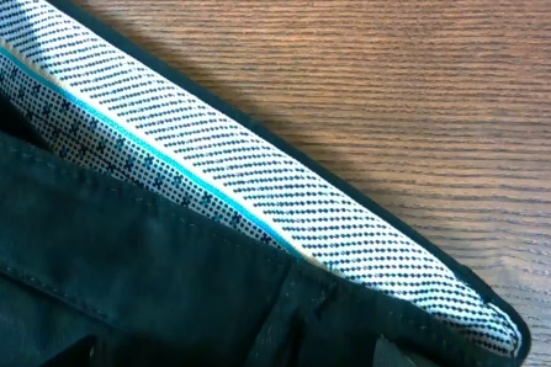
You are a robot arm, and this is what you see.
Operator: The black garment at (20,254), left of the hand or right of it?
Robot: My answer: left.
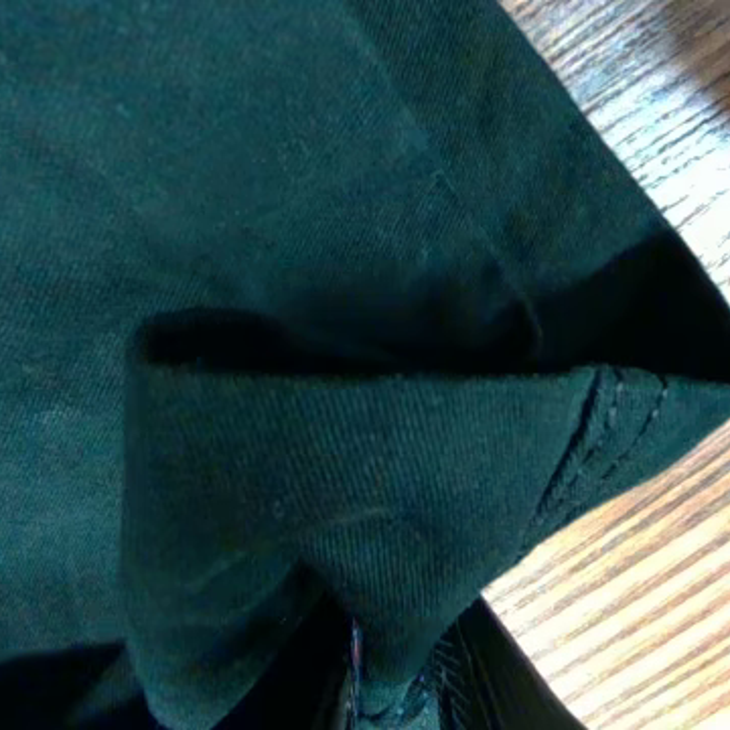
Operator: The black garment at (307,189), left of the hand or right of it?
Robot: My answer: left.
